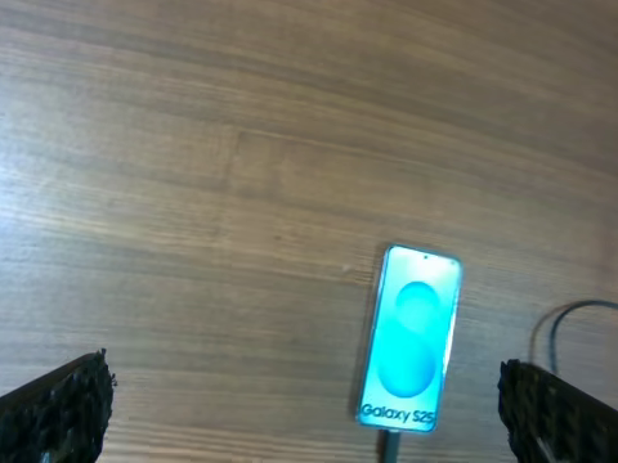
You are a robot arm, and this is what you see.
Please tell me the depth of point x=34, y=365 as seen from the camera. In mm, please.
The camera is separated from point x=34, y=365 by 277 millimeters.

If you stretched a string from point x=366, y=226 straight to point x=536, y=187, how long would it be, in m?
A straight line from point x=366, y=226 to point x=536, y=187 would be 0.181 meters long.

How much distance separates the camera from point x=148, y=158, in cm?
The camera sees point x=148, y=158 at a depth of 30.8 centimeters.

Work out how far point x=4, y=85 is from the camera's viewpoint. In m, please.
The camera is separated from point x=4, y=85 by 0.288 meters.

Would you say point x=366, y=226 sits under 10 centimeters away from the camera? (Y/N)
N.

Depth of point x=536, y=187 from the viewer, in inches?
In this image, the depth of point x=536, y=187 is roughly 15.6 inches.

